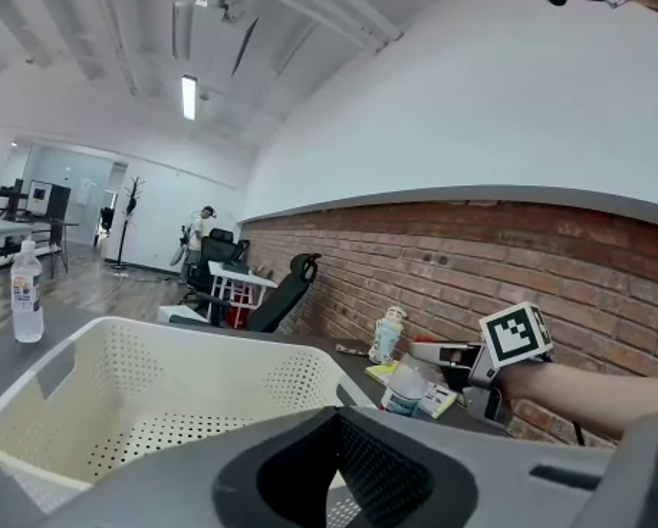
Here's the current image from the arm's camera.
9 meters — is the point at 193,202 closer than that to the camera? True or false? true
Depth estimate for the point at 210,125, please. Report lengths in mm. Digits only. 3950
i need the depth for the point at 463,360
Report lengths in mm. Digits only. 248
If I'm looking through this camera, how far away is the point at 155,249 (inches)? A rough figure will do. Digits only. 149
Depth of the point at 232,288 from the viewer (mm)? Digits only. 1833
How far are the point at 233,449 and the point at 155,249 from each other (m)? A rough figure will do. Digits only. 5.09
